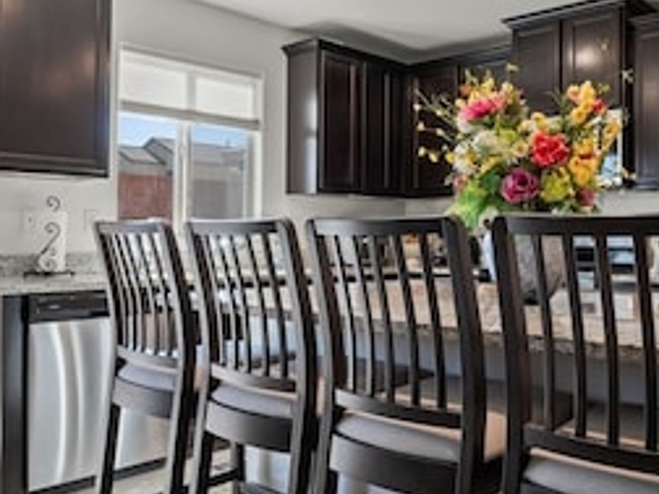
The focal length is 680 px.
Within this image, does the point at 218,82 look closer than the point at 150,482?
No

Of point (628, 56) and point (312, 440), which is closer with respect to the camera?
point (312, 440)

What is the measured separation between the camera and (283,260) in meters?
1.59

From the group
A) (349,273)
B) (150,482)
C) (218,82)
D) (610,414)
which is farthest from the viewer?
(218,82)

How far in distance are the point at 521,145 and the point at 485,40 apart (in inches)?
129

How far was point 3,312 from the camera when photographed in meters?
3.24

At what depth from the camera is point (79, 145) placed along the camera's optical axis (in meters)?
3.72

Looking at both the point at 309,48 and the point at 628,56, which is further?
the point at 309,48

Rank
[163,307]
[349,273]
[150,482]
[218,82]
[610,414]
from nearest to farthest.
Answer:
1. [610,414]
2. [349,273]
3. [163,307]
4. [150,482]
5. [218,82]

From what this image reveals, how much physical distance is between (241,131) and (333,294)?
11.4 feet

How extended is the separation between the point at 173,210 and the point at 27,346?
1.42 meters

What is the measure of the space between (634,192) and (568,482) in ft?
10.6

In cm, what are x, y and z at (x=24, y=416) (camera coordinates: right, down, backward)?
(-121, 71, -327)

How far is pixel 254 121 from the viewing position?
4790 mm

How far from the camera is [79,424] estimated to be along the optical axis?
3.42 m

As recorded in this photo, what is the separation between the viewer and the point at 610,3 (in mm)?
3627

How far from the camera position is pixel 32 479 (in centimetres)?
330

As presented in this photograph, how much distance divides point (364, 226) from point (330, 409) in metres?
0.43

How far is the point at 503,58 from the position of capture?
4412 millimetres

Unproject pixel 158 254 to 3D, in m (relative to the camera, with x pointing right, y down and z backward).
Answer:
(-0.42, 0.02, -1.98)

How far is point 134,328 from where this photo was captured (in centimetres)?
221

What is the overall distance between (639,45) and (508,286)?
10.5 feet

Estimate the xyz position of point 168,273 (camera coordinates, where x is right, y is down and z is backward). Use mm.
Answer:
(-398, 66, -1986)
